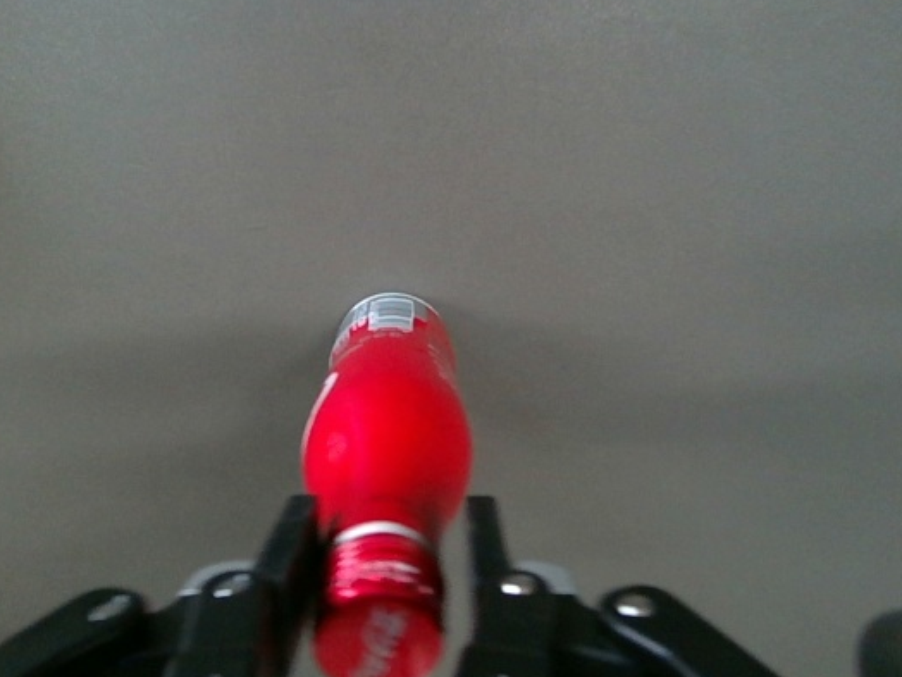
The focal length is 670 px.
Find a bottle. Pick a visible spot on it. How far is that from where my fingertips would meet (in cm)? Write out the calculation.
Where the fingertips would meet: at (384, 532), depth ≈ 15.5 cm
Bottle: at (386, 436), depth ≈ 15.9 cm
Ahead = object depth - fingertip depth = 15.9 - 15.5 = 0.4 cm
Right of the fingertips ≈ 0.0 cm
Down from the fingertips ≈ -2.2 cm
Total distance = √(ahead² + right² + down²) = √(0.4² + 0.0² + (-2.2)²) = 2.2 cm
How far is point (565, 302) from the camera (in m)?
0.299
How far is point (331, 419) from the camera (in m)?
0.171
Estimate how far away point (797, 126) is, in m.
0.281
